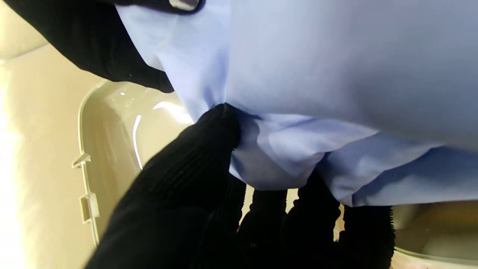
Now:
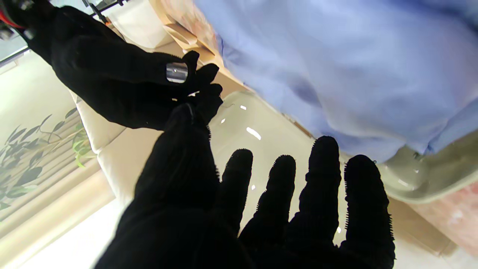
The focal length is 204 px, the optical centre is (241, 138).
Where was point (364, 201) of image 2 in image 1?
on the gripper
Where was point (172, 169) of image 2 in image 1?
on the gripper
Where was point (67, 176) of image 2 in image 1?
out of view
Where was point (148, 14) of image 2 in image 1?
out of view
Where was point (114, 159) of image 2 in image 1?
[20, 79]
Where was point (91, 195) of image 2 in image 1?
out of view
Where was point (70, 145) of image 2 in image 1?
out of view
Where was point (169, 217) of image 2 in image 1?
on the gripper
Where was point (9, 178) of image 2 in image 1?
out of view
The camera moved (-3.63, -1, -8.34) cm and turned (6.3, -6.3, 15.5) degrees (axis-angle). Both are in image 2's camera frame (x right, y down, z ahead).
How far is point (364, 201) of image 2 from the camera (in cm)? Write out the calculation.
Same point in image 1: it moves with the camera, so can't triangulate
Depth ≈ 9.7 cm
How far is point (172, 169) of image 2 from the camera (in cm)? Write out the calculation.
Same point in image 1: it moves with the camera, so can't triangulate
Depth ≈ 6.0 cm
